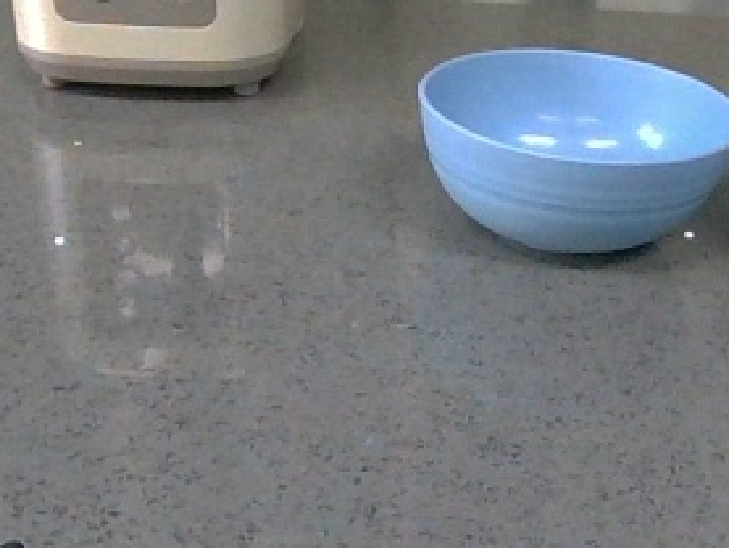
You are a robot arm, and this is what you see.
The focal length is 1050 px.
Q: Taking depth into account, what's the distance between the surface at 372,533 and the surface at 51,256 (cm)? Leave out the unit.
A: 20.7
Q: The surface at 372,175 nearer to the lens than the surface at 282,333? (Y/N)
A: N
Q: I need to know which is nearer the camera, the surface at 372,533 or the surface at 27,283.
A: surface at 372,533
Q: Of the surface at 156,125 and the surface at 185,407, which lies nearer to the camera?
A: surface at 185,407
